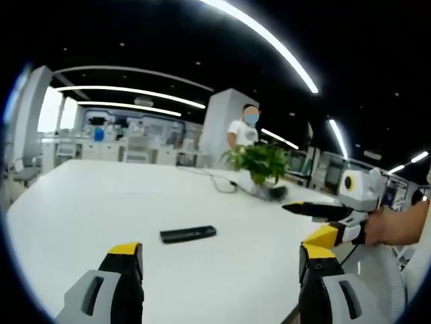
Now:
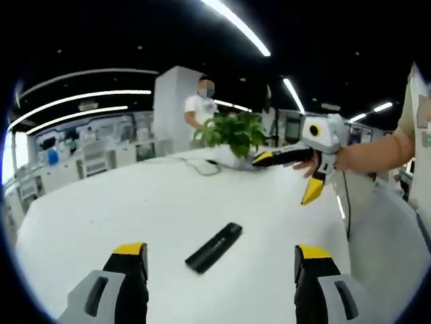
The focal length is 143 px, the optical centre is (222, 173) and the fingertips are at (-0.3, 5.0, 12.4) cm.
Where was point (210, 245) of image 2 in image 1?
[184, 231]
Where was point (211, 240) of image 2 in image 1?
[186, 229]
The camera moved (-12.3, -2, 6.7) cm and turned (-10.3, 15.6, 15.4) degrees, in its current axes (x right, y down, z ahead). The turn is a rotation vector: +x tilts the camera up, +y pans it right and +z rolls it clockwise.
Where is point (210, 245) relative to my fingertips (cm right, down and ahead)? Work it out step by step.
Match in image 1: (184, 231)
Lens distortion: small
Corrected for the turn = (184, 231) rotated by (10.3, -15.6, -15.4) degrees = (157, 221)
Shift in x = 157 − 210 = -53 px
Pixels from centre = 157 − 222 = -65 px
Depth = (focal length × move right − pixels from centre × move ahead) / shift = (143 × (-12.3) − (-65) × 6.7) / (-53) = (-1758.9 − (-435.5)) / (-53) = -1323.4 / (-53) = 25.0 cm
Right of the camera ≈ -2.2 cm
Down from the camera ≈ 13.7 cm
Offset = (right, down, depth) − fingertips = (-2.2, 13.7, 25.0) − (-0.3, 5.0, 12.4) = (-1.9, 8.7, 12.6) cm
Between the fingers? no
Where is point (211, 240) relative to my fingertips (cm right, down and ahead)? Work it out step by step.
Match in image 1: (186, 229)
Lens distortion: small
Corrected for the turn = (186, 229) rotated by (10.3, -15.6, -15.4) degrees = (159, 218)
Shift in x = 159 − 211 = -52 px
Pixels from centre = 159 − 222 = -63 px
Depth = (focal length × move right − pixels from centre × move ahead) / shift = (143 × (-12.3) − (-63) × 6.7) / (-52) = (-1758.9 − (-422.1)) / (-52) = -1336.8 / (-52) = 25.7 cm
Right of the camera ≈ -2.2 cm
Down from the camera ≈ 12.9 cm
Offset = (right, down, depth) − fingertips = (-2.2, 12.9, 25.7) − (-0.3, 5.0, 12.4) = (-1.9, 7.9, 13.3) cm
Between the fingers? no
